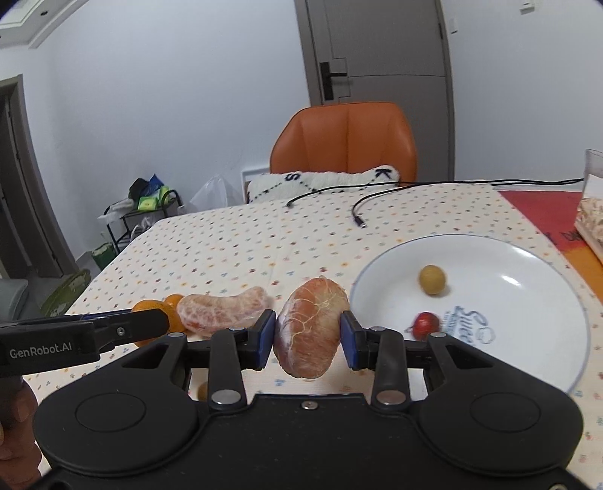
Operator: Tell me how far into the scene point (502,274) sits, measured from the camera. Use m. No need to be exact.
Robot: 0.23 m
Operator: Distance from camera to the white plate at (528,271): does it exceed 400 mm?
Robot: no
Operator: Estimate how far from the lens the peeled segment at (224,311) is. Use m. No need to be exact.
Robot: 0.25 m
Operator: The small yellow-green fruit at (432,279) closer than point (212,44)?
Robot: yes
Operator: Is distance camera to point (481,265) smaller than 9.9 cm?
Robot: no
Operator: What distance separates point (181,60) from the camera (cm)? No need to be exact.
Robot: 135 cm
